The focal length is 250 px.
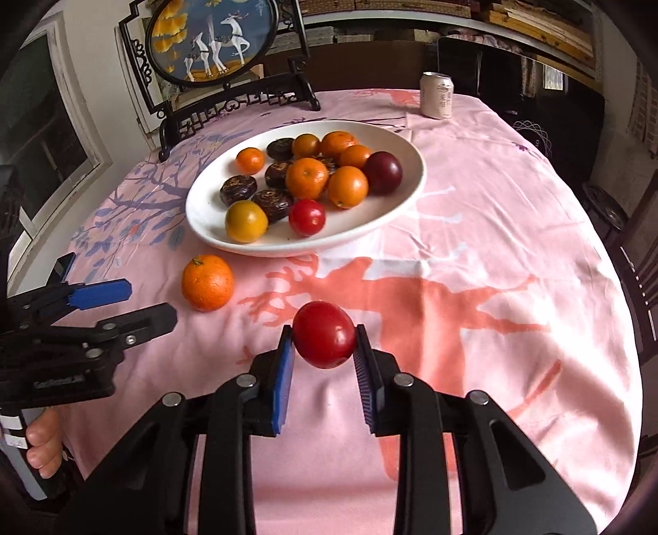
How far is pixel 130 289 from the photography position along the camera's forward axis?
0.553ft

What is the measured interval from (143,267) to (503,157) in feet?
1.598

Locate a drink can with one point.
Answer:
(436, 95)

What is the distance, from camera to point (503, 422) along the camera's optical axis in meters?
0.050

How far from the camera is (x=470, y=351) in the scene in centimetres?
13.5

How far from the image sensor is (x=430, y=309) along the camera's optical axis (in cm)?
15.6

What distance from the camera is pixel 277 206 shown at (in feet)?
0.716

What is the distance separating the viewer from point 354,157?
9.44 inches

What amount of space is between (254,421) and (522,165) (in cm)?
39.7

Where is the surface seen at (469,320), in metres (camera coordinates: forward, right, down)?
(0.146, 0.095, 0.034)

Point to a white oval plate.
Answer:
(402, 194)

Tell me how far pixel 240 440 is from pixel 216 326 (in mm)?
142

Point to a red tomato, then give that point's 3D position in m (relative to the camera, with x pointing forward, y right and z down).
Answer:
(323,340), at (0.103, -0.001, 0.030)

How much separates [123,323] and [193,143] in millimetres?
523

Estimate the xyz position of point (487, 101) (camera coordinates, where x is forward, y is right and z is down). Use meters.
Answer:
(1.773, 1.671, -1.728)

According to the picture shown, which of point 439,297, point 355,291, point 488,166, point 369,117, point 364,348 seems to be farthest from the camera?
point 369,117

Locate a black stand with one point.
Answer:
(213, 41)

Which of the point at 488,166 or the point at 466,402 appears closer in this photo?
the point at 466,402

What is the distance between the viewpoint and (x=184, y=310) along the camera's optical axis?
7.49 inches

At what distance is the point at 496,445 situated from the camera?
0.138 ft

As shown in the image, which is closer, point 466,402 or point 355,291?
point 466,402
